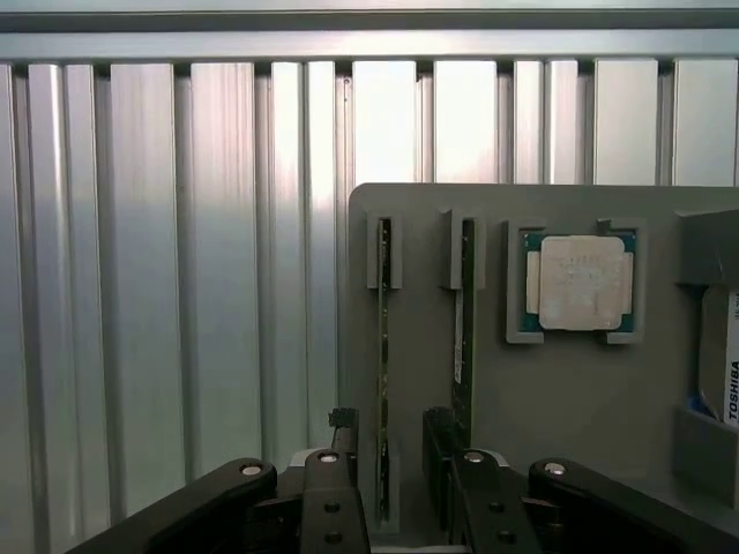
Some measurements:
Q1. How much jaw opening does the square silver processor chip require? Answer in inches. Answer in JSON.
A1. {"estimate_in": 1.7}

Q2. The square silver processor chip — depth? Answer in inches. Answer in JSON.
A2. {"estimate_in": 8.1}

